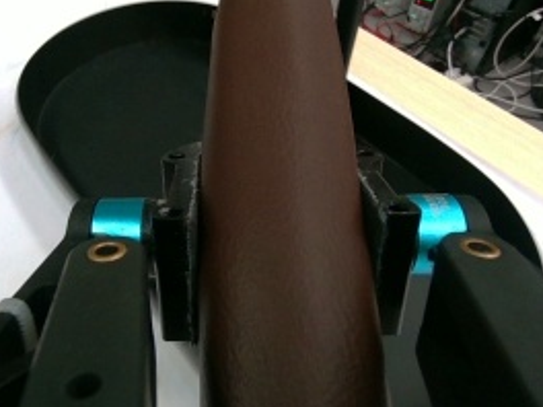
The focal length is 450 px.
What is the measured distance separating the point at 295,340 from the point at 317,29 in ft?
0.273

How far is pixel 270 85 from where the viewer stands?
0.337 ft

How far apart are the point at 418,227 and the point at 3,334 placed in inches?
2.95

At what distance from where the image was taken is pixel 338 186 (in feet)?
0.310

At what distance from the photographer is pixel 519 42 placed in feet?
4.423

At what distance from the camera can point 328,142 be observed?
9.8 cm

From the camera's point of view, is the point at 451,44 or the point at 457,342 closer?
the point at 457,342

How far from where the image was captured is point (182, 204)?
8.8 cm

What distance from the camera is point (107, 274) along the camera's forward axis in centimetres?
6.9

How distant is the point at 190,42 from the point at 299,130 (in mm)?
240

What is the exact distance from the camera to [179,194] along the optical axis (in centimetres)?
9.2

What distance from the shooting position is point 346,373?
0.251 feet

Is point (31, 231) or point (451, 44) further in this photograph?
point (451, 44)

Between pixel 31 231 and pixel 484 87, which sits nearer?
pixel 31 231

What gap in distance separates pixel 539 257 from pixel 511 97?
129.4cm

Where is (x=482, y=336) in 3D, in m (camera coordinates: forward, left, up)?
(0.065, -0.029, -0.018)

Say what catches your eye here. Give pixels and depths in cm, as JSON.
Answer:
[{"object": "brown leather case", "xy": [291, 214], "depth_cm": 8.8}]

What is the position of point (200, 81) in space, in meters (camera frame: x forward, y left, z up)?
(0.289, 0.047, 0.080)
